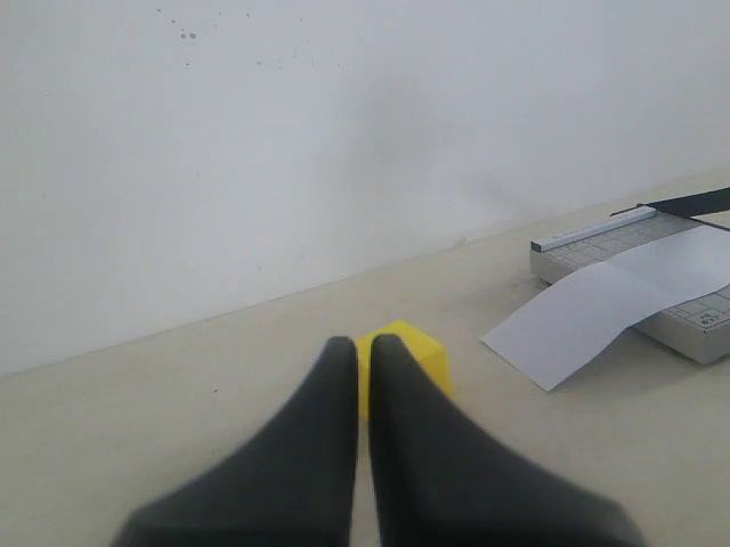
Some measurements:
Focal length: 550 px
> which direction does the yellow cube at column 429, row 352 need to go to line up with the gripper, right or left as seen in the picture?
a. left
b. right
a. left
> Which way — left or right — should the gripper slide to avoid the paper at column 566, row 325?
a. right
b. left
b. left
> Compared with the grey cutter board at column 692, row 327, is the yellow cube at column 429, row 352 on the right or the left in the picture?
a. right
b. left
b. left
